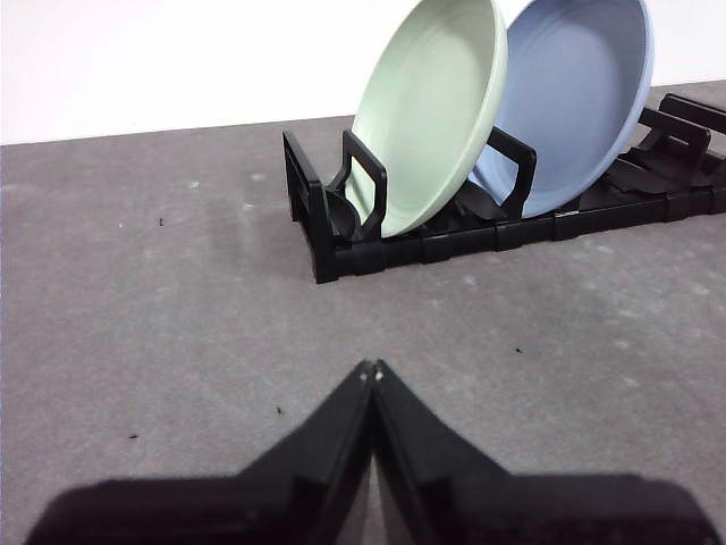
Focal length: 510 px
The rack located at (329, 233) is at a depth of 0.36 meters.
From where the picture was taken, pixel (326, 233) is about 0.36 meters away.
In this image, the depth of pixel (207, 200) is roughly 0.50 meters.
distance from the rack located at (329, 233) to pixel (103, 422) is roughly 0.18 meters
